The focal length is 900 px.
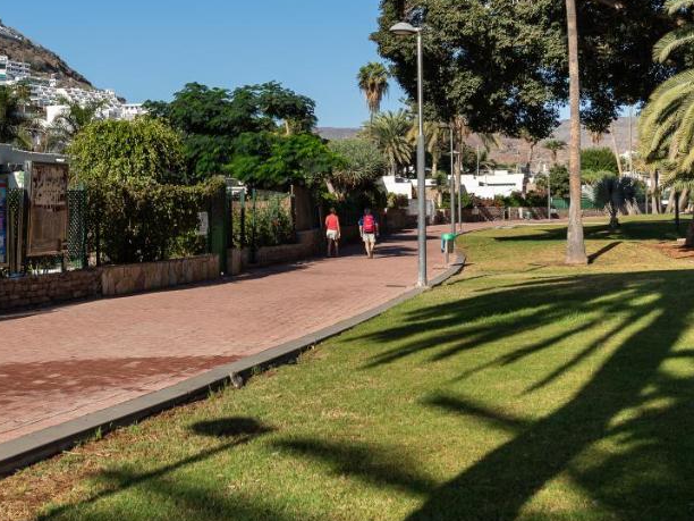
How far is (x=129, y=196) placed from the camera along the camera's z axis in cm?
1970

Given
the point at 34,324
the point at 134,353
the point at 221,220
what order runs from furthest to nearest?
the point at 221,220
the point at 34,324
the point at 134,353

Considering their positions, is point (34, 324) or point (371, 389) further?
point (34, 324)

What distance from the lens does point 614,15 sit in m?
31.2

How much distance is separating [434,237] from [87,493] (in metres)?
40.6

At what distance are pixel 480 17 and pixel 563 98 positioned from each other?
4778 millimetres

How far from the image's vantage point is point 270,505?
16.6ft

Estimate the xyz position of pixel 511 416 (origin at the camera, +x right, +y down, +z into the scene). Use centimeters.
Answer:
(124, 118, 724)

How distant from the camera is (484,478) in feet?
18.2

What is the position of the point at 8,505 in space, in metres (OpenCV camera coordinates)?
(-1.98, 1.43, 5.19)

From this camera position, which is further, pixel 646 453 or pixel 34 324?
pixel 34 324

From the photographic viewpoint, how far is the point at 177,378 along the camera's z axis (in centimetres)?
937

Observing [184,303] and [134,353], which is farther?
[184,303]

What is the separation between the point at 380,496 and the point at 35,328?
949 cm

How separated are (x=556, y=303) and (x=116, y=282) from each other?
9.38 meters

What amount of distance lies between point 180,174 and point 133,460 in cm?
2628

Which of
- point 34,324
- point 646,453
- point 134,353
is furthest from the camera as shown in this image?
point 34,324

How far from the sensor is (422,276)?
21019 millimetres

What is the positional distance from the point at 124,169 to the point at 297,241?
6.63m

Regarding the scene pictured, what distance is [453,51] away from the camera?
31.8 m

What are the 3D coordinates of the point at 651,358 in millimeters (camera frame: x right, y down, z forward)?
(2963, 941, 9401)

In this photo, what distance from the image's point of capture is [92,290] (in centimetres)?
1821

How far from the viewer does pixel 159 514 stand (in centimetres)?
494
